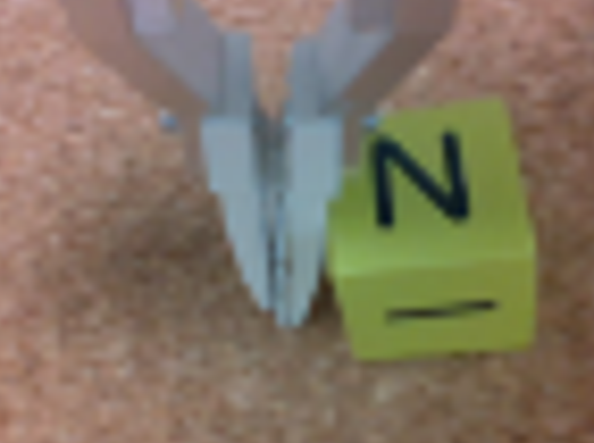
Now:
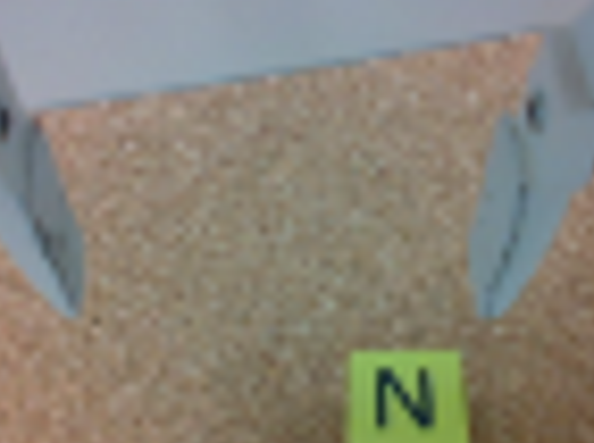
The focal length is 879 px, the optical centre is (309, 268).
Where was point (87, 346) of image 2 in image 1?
[66, 162]
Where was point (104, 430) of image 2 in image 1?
[97, 274]
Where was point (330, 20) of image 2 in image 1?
out of view
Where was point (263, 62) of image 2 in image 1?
out of view
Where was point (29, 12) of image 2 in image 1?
out of view
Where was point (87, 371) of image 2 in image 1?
[68, 196]
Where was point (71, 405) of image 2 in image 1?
[46, 243]
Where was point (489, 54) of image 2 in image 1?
out of view
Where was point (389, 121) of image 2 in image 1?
out of view
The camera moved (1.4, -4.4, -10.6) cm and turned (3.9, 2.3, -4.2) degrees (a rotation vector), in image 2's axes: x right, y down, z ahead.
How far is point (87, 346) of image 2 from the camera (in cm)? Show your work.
Same point in image 1: (66, 162)
Lens distortion: small
Corrected for the turn = (66, 162) rotated by (-3.9, -2.3, 4.2) degrees = (36, 203)
Parallax in y = 203 − 346 = -143 px
Pixels from centre = 203 − 268 = -65 px
Depth = (focal length × move down − pixels from centre × move ahead) ÷ parallax = (879 × (-4.4) − (-65) × (-10.6)) ÷ (-143) = (-3867.6 − 689) ÷ (-143) = -4556.6 ÷ (-143) = 31.9 cm
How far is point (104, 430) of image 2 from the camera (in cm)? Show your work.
Same point in image 1: (97, 274)
Lens distortion: small
Corrected for the turn = (97, 274) rotated by (-3.9, -2.3, 4.2) degrees = (57, 317)
Parallax in y = 317 − 430 = -113 px
Pixels from centre = 317 − 268 = 49 px
Depth = (focal length × move down − pixels from centre × move ahead) ÷ parallax = (879 × (-4.4) − 49 × (-10.6)) ÷ (-113) = (-3867.6 − (-519.4)) ÷ (-113) = -3348.2 ÷ (-113) = 29.6 cm
